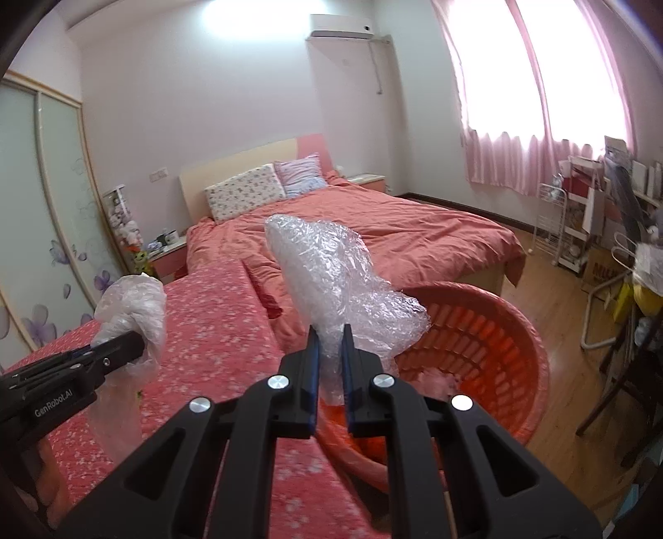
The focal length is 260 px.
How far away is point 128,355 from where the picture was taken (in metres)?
0.12

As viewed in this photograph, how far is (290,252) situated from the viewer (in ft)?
0.44

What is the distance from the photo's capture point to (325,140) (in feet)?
8.29

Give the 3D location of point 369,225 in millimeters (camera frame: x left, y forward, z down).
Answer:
(-206, 1311, -243)

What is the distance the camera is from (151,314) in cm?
14.7

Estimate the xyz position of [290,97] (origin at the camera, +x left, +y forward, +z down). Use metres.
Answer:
(0.411, 2.173, -1.808)

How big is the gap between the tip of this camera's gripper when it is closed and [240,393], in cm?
17.3

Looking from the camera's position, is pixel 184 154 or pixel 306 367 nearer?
pixel 306 367

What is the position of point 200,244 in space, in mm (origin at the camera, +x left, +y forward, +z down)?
(933, 1665, -197)

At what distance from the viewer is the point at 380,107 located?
262.1 centimetres

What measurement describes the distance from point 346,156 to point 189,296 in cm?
266.4

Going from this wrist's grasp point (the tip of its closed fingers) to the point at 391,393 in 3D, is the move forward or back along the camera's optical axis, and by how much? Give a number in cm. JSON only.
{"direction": "back", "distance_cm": 5.9}

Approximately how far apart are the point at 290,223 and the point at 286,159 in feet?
8.08

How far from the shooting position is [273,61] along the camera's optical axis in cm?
192.9

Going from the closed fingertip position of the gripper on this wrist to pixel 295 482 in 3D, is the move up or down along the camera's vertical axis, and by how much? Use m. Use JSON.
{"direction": "down", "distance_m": 0.129}

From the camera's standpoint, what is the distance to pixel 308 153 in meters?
2.41

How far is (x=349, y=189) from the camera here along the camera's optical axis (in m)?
2.10

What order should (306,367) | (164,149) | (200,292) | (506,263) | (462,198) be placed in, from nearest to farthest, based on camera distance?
(306,367), (200,292), (506,263), (164,149), (462,198)

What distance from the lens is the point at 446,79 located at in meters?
1.90

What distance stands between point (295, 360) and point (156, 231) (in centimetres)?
266.1

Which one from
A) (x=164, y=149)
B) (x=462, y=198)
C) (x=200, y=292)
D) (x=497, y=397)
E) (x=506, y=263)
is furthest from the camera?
(x=462, y=198)

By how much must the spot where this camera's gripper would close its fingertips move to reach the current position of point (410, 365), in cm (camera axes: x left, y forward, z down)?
(-14.3, 29.1, 13.2)

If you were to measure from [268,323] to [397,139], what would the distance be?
3.22m

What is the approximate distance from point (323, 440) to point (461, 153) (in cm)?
284.1

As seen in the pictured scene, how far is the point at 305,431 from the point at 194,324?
1.214 feet

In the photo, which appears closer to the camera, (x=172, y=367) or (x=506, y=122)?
(x=172, y=367)
